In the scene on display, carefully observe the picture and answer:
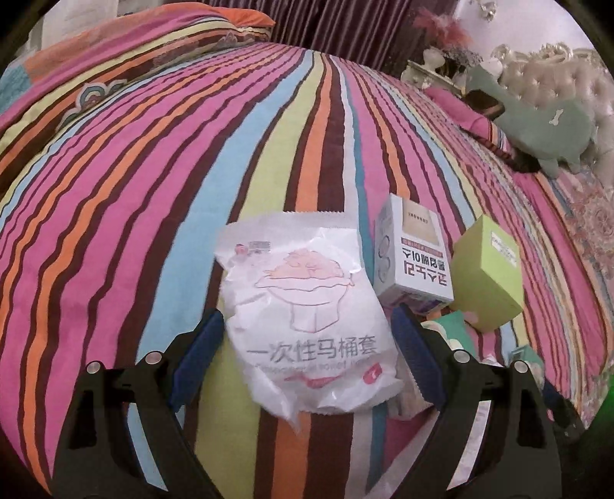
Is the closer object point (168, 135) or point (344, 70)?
point (168, 135)

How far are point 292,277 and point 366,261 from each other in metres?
0.07

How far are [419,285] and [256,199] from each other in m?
0.12

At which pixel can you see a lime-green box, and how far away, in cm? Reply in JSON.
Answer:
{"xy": [489, 276], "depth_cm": 12.0}

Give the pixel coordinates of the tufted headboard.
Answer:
(553, 88)

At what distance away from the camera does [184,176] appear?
163 mm

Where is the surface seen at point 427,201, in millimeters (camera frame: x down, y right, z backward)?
(-52, 130, -229)

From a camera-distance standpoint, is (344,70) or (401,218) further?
(344,70)

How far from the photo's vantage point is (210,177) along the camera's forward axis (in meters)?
0.17

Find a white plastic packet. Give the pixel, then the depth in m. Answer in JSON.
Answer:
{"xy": [307, 322], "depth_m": 0.094}

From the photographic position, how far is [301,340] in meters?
0.09

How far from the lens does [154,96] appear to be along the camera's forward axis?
0.24 metres

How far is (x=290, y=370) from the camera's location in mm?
85

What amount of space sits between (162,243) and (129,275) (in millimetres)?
30

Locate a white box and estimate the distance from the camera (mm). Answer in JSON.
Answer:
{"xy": [413, 253], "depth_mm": 134}

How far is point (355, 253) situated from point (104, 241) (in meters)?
0.16

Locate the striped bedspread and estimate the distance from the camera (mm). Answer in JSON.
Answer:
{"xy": [153, 191], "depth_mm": 147}

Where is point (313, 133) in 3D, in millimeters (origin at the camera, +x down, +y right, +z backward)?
(-130, 7, -243)

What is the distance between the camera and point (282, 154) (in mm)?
206

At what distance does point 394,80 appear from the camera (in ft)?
2.77

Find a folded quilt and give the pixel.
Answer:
(134, 50)

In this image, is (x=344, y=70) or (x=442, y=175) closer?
(x=442, y=175)

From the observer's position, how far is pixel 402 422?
0.330 feet
